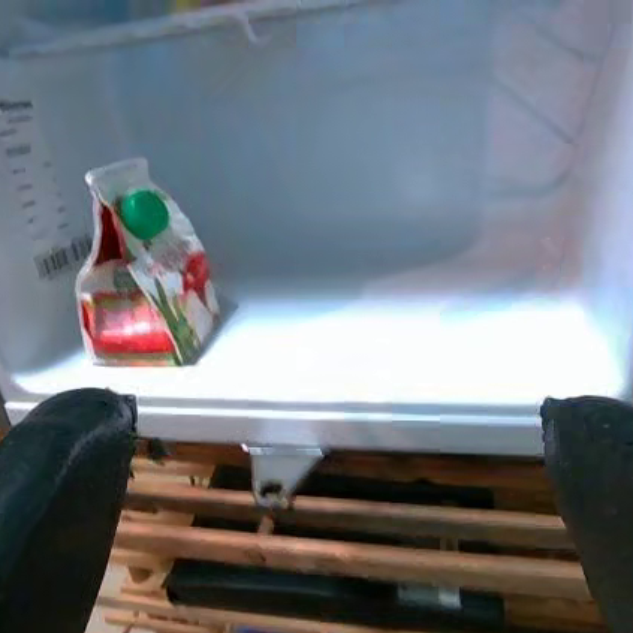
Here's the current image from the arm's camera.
**Determine whether the carton @ (139, 271) is wider than 3.2 centimeters. (Y/N)**
Y

**Depth estimate for the carton @ (139, 271), please. [cm] Leave out the unit.**
34.9

**length the carton @ (139, 271) please
[cm] Leave out the unit.**
12.6

